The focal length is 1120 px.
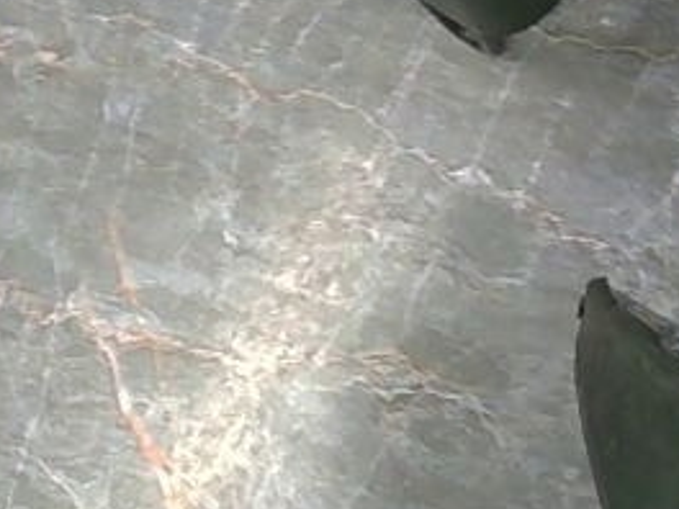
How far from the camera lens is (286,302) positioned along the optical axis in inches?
8.85

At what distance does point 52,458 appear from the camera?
0.237 meters

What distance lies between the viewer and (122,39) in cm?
24.2

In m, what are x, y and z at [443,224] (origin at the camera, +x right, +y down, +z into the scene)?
(0.020, -0.006, 0.217)

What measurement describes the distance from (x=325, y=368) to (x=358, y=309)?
0.013m

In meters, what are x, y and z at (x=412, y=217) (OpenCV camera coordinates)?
(0.014, -0.007, 0.219)

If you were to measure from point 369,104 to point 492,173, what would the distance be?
0.029 meters

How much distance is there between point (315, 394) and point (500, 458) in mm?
38

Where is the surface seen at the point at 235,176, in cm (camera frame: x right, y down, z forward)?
(-2.2, -1.6, 23.1)

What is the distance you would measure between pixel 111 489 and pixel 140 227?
55mm

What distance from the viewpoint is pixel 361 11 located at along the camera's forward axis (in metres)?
0.226

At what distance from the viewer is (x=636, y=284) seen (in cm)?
20.5

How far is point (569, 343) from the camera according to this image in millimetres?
207

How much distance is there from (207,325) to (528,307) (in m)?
0.065

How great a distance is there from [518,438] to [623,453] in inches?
3.03

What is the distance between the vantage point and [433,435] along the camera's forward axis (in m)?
0.213

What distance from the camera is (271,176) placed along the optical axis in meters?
0.228

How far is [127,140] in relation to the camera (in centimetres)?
24.0
